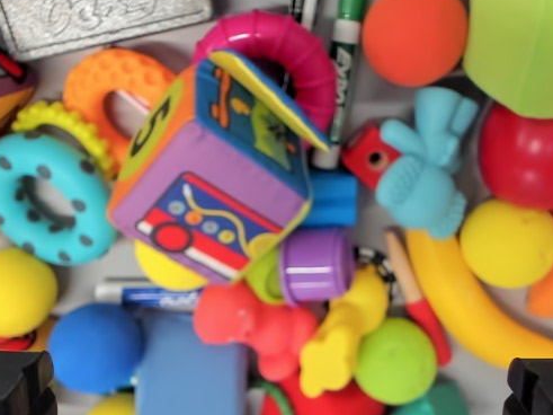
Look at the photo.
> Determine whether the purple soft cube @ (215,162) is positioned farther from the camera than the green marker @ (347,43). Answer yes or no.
No.
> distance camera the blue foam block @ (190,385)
Its depth is about 40.7 cm.
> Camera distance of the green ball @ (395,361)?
The depth is 39.0 cm.
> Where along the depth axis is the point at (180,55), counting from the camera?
It's roughly 37.9 cm from the lens.
